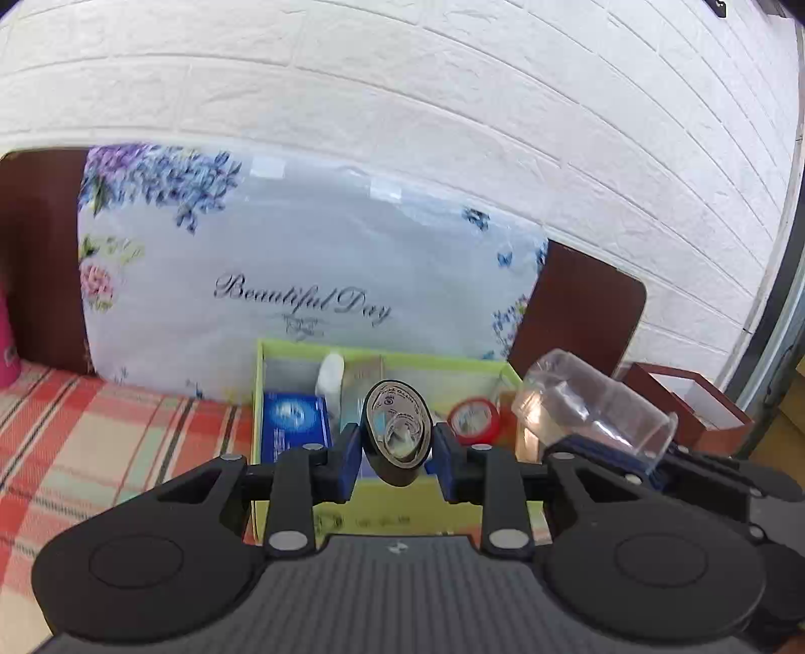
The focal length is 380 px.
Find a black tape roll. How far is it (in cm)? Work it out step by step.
Position in the image: (397, 437)
Opposite edges: (368, 438), (433, 425)
Span in pixels = sqrt((433 - 368)**2 + (438 - 425)**2) = 66 px
Actual span ~ 2.7 cm
Depth = focal length * actual span / span in pixels = 380 * 2.7 / 66 = 15.5 cm
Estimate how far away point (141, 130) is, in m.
0.249
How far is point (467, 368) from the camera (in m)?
0.411
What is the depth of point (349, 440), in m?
0.124
